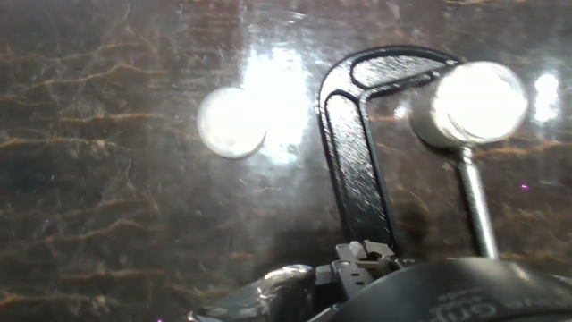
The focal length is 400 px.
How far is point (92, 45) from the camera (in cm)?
38.8
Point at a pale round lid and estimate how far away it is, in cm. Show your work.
Pixel: (231, 123)
Opposite edges: (231, 88), (231, 157)
Apparent span = 157 − 88 = 69 px
Physical span ≈ 6.7 cm
Distance from the camera = focal length × physical span ÷ apparent span = 400 × 6.7 ÷ 69 = 38.8 cm
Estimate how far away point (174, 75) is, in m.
0.389
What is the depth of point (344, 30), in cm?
39.2
